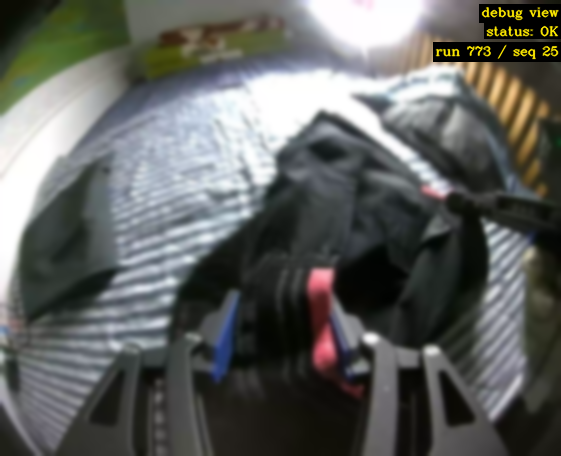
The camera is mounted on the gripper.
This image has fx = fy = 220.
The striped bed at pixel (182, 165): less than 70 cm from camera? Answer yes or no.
Yes
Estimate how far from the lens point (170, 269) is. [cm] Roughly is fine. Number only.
22
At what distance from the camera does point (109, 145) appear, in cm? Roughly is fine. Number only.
39
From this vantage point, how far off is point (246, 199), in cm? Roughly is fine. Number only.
26
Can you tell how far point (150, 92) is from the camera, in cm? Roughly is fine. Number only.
60
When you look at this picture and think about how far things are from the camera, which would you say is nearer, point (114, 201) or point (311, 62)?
point (114, 201)
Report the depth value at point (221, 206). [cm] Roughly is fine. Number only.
26
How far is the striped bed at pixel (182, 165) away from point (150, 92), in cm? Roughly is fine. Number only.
66
